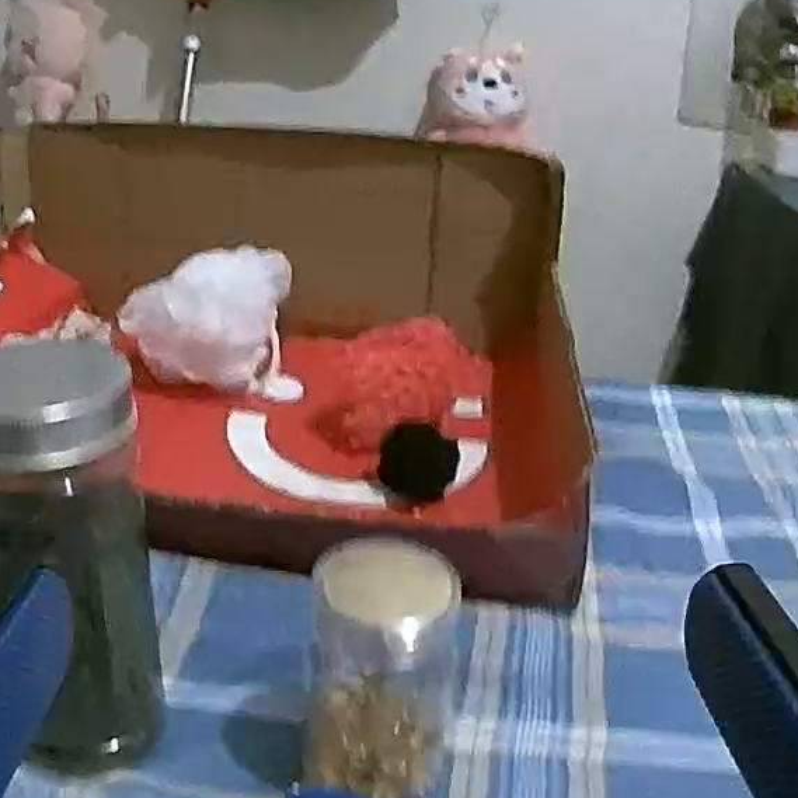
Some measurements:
Which way does the metal lid travel if it's shoved outward, away from the photo's middle, left or right? left
Rebuilding this photo as paper cutout layers, should the metal lid be placed in front of the white fluffy puff? yes
Which direction should a lid resting on the white fluffy puff be shifted in the image to cover the black pompom instead, right or left? right
If the image were flipped only top to bottom, which side of the metal lid would the black pompom be on, left or right? right
Rejecting the object shown higher in the frame, which of the black pompom or the white fluffy puff would be chosen? the black pompom
If the two were slid sideways, each keeping its distance from the camera, until they overlapped in the picture, which of the black pompom or the metal lid would be on top? the metal lid
